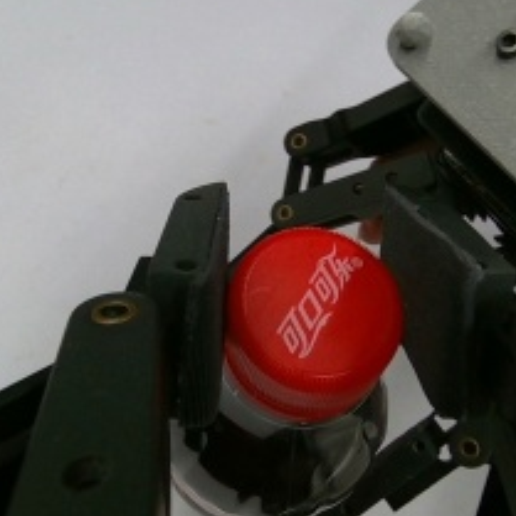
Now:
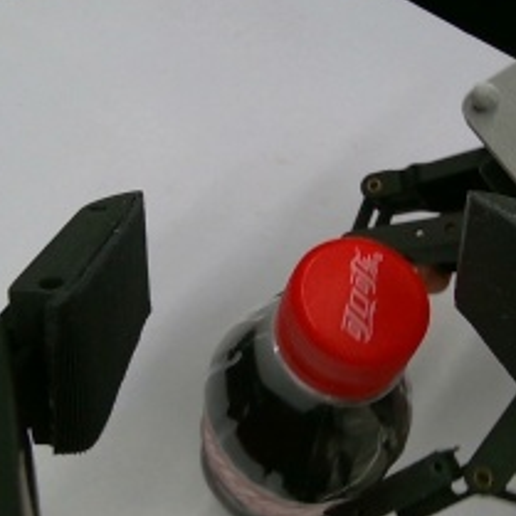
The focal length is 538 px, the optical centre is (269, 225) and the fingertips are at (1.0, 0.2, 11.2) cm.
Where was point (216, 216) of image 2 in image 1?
[146, 191]
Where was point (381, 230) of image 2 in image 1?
[315, 192]
